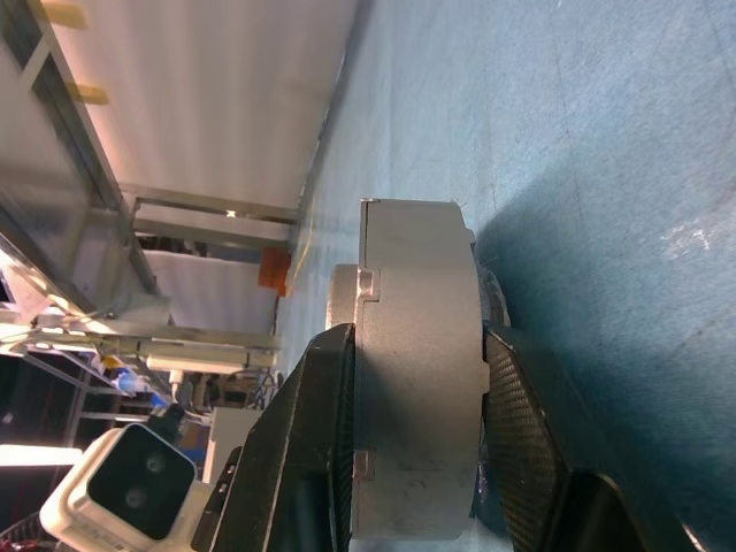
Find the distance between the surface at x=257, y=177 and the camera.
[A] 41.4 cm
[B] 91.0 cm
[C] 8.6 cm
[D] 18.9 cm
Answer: [B] 91.0 cm
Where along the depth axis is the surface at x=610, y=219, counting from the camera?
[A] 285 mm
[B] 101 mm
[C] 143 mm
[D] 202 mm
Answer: [B] 101 mm
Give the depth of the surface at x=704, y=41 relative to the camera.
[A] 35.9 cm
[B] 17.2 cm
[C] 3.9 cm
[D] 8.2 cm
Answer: [D] 8.2 cm
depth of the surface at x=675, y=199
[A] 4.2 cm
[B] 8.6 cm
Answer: [B] 8.6 cm
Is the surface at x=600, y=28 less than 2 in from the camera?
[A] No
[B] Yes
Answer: [A] No
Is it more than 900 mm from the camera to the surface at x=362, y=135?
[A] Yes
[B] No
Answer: [B] No
